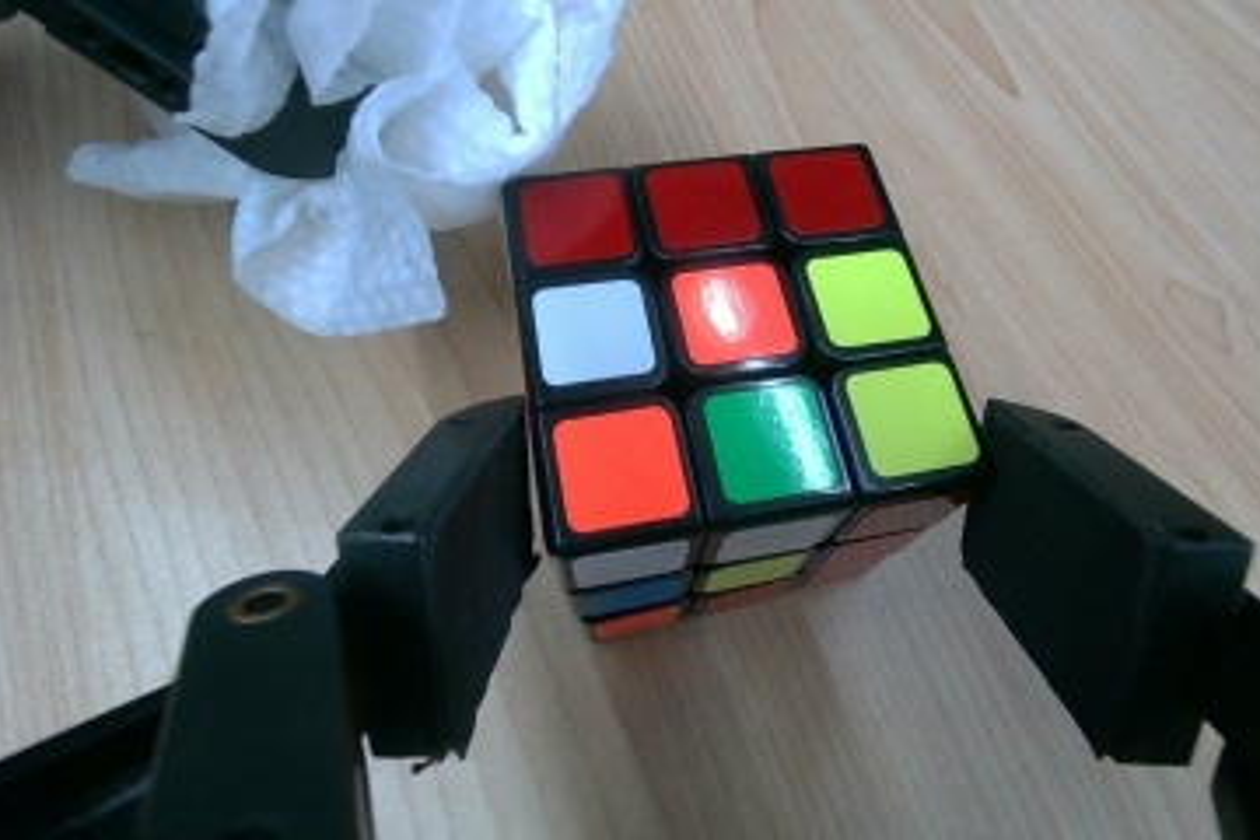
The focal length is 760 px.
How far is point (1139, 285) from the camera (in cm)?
17.8
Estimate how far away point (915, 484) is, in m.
0.081
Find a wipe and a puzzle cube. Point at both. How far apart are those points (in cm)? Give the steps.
Wipe: pixel (477, 75), depth: about 10.5 cm
Puzzle cube: pixel (754, 432), depth: about 8.1 cm
Offset across the image: about 6.1 cm
Depth offset = 10.5 - 8.1 = 2.4 cm
Straight-line distance = sqrt(offset across the image^2 + depth offset^2) = sqrt(6.1^2 + 2.4^2) = 6.6 cm
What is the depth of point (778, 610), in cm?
14.1
